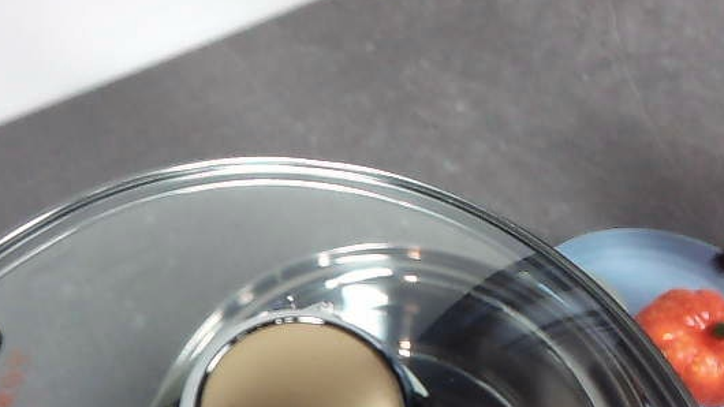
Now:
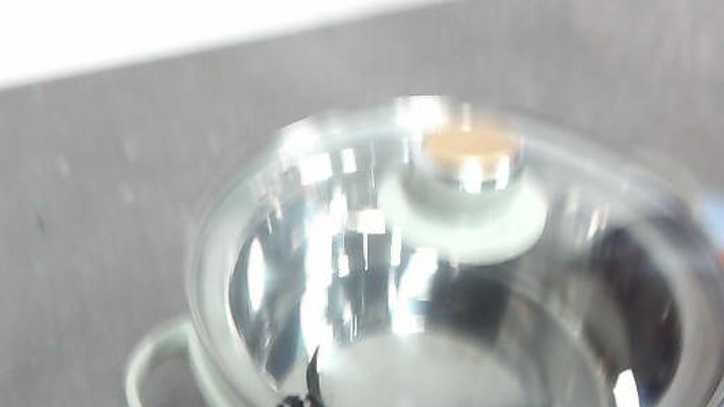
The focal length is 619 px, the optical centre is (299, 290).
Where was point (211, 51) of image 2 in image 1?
[130, 93]
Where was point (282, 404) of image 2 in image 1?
on the gripper
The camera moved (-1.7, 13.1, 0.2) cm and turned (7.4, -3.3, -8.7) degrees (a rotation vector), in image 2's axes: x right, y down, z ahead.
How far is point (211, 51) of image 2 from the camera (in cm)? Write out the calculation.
In image 1: (130, 93)
Lens distortion: small
With the camera's turn undone = (130, 93) rotated by (-7.4, 3.3, 8.7) degrees = (197, 160)
Shift in y = 160 - 51 = 109 px
Pixels from centre = 160 - 290 = -130 px
Depth = (focal length * move down - pixels from centre * move ahead) / shift = (619 * 13.1 - (-130) * 0.2) / 109 = (8108.9 - (-26)) / 109 = 8134.9 / 109 = 74.6 cm
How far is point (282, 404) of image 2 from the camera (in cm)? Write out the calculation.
In image 1: it moves with the camera, so can't triangulate
Depth ~ 12.4 cm
